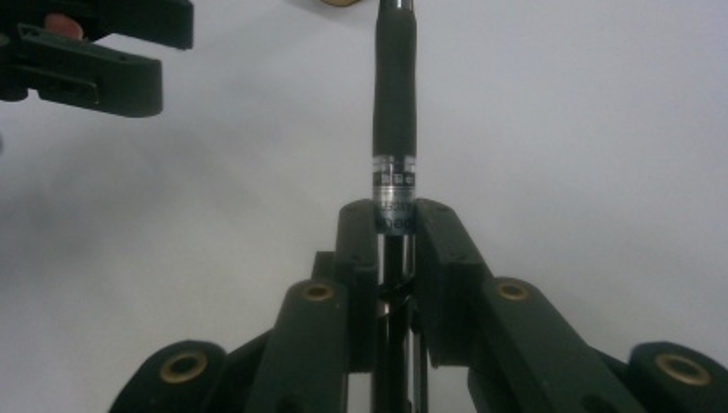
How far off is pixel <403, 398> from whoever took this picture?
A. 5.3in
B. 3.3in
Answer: B
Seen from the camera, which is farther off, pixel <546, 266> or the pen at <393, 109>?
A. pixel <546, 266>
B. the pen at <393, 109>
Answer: A
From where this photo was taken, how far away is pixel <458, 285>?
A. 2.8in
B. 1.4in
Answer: A
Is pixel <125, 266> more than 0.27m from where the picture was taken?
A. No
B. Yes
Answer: A
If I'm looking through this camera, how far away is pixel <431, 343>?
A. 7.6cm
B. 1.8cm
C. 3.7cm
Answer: A
